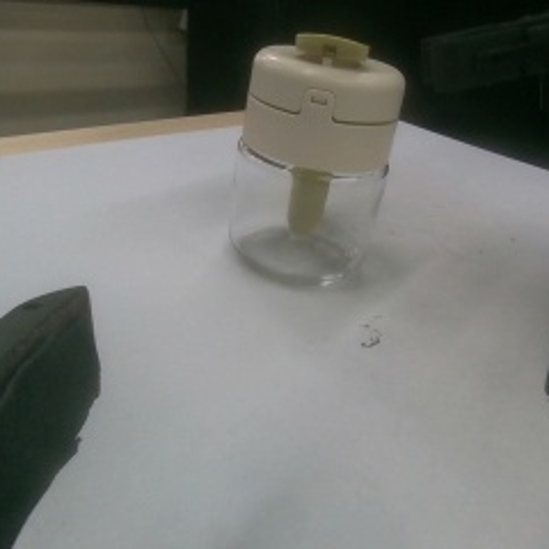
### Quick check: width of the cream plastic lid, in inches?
about 2.8 inches

